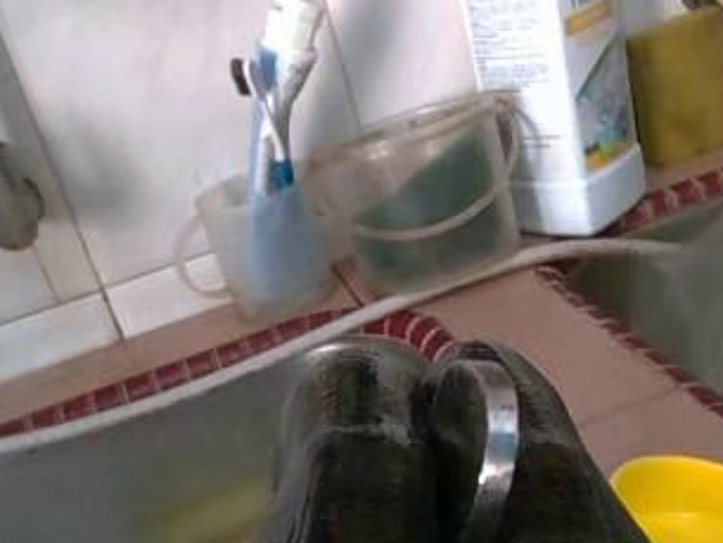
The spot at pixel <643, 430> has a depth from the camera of 39 cm.
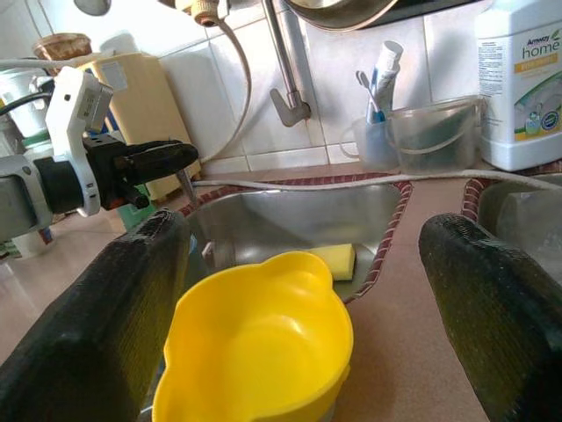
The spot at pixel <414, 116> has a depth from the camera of 45 cm.
